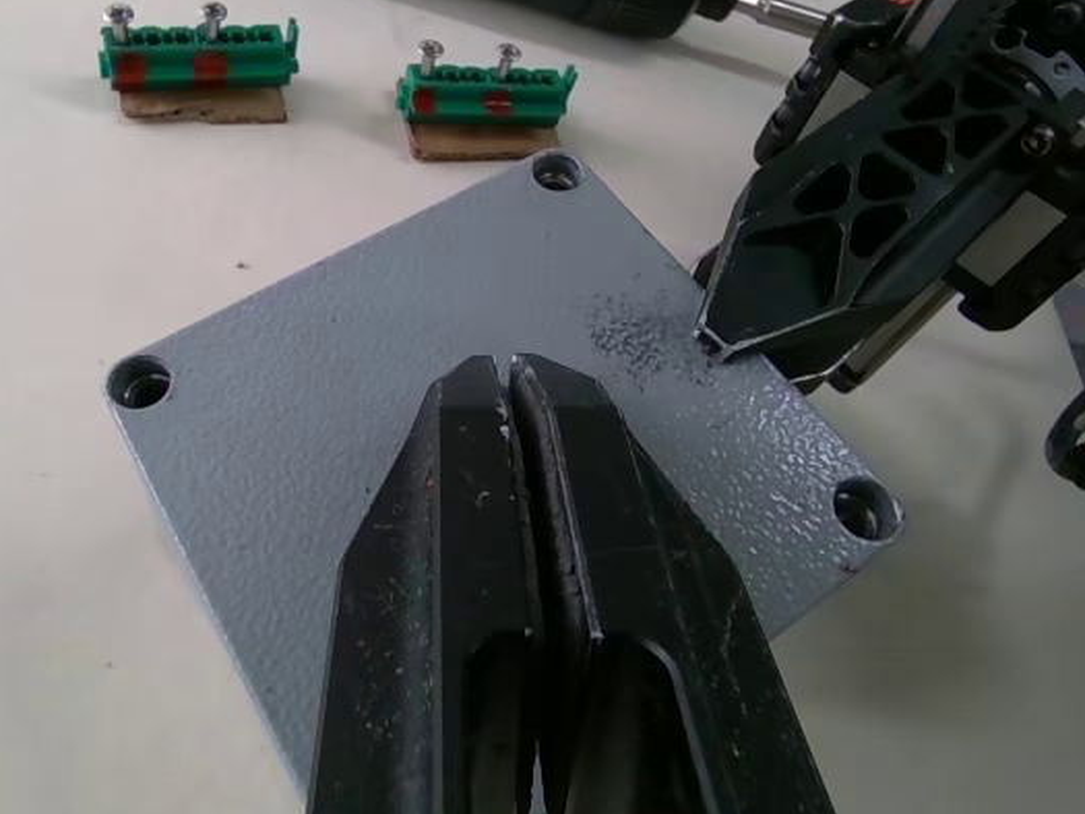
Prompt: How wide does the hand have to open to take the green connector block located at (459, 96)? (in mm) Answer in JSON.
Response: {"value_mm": 15}

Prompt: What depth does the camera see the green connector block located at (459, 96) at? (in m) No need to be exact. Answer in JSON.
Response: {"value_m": 0.22}

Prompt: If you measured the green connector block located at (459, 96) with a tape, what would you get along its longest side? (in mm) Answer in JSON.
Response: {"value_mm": 47}

